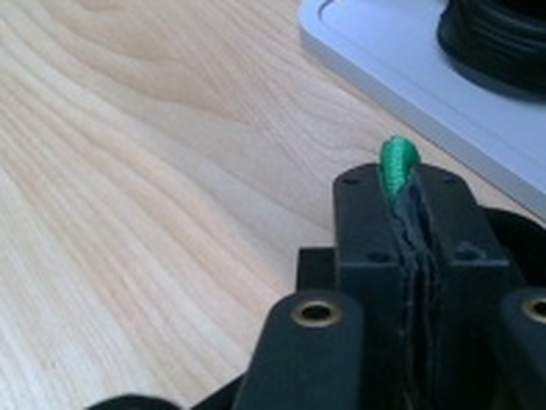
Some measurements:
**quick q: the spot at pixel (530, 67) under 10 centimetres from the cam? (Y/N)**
N

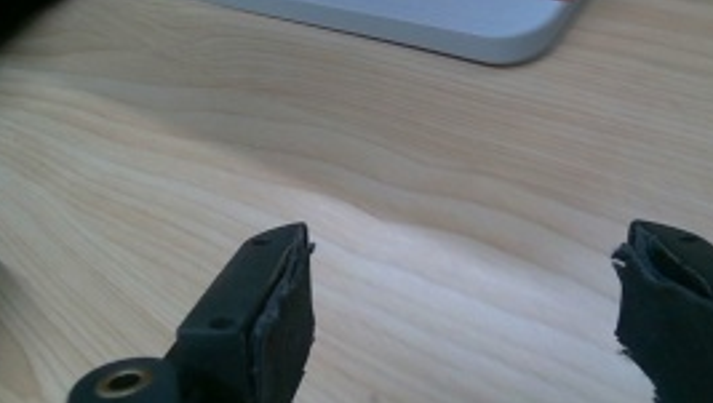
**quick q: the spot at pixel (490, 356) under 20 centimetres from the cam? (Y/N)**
Y

